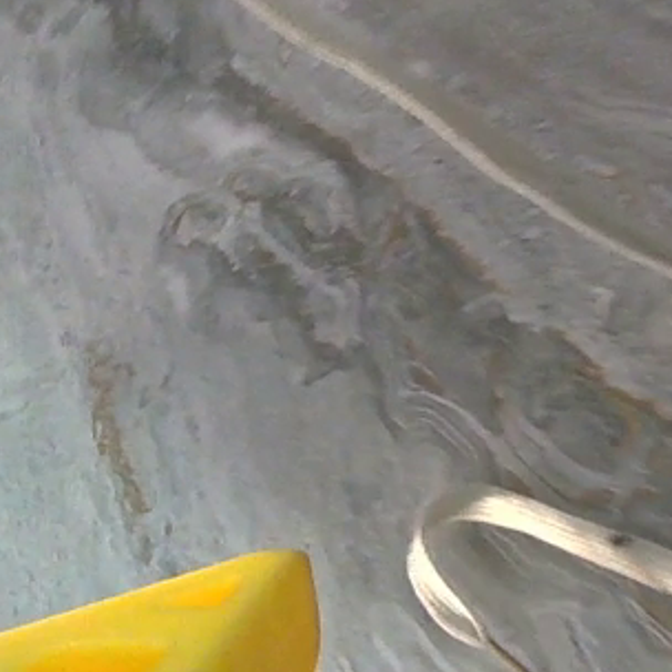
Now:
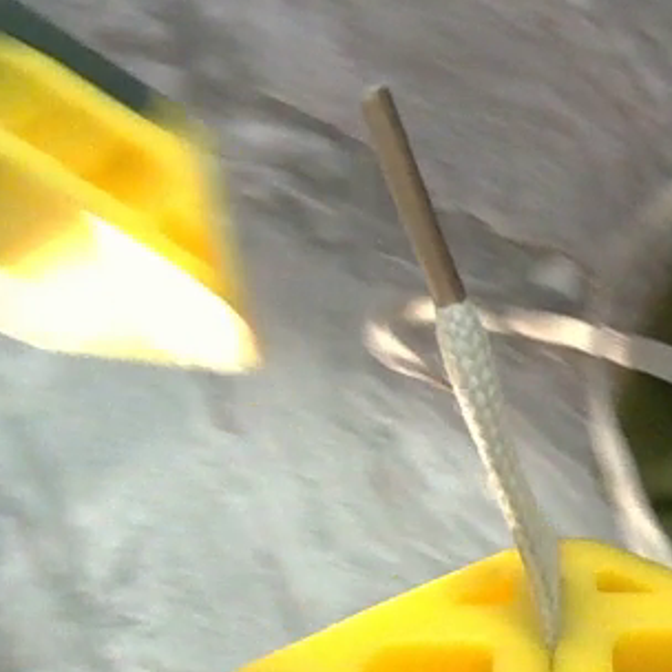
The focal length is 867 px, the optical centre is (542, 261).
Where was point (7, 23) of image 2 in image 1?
moved
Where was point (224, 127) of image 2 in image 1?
[172, 118]
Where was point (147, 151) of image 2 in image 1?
moved
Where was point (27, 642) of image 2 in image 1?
out of view
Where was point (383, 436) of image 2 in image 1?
out of view
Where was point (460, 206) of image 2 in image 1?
[550, 323]
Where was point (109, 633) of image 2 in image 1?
out of view
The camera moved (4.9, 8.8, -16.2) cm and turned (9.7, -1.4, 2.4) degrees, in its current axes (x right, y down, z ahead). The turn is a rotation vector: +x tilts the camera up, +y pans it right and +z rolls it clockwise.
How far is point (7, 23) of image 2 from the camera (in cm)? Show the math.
Same point in image 1: it moved, so can't triangulate
Estimated depth ≈ 13.8 cm
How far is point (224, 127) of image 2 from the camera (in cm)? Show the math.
Same point in image 1: (172, 118)
Lens distortion: small
With the camera's turn undone = (172, 118) rotated by (-9.7, 1.4, -2.4) degrees = (199, 281)
Disparity in y = 281 - 127 = 154 px
Pixels from centre = 281 - 261 = 20 px
Depth = (focal length * move down - pixels from centre * move ahead) / disparity = (867 * 8.8 - 20 * (-16.2)) / 154 = (7629.6 - (-324)) / 154 = 7953.6 / 154 = 51.6 cm
